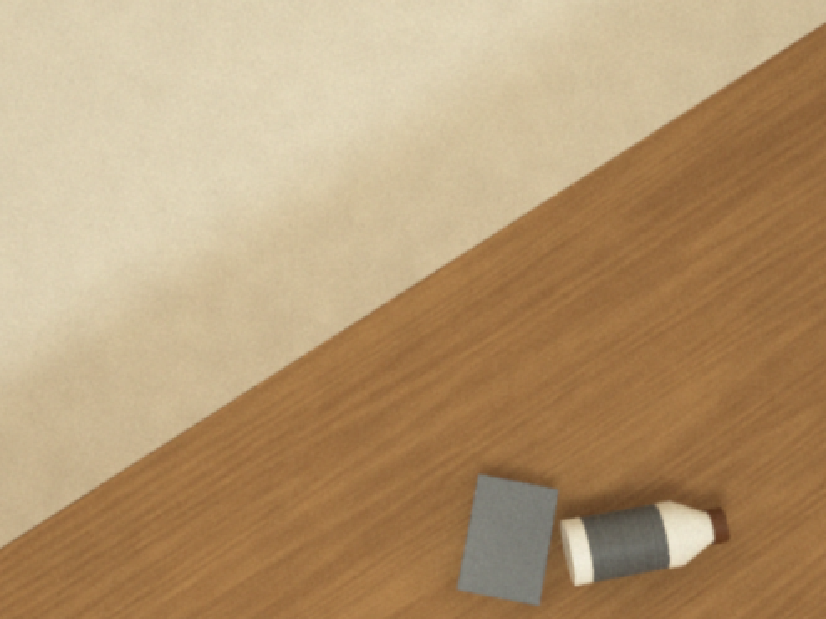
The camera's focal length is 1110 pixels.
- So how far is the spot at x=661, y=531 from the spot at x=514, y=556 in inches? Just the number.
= 5.0
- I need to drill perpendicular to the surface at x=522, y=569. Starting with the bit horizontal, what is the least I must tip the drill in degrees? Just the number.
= 90
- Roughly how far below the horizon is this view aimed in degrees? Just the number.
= 76
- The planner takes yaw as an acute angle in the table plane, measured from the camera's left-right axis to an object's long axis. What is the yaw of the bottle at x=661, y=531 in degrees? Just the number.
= 10
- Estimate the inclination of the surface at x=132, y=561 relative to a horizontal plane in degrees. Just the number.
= 0
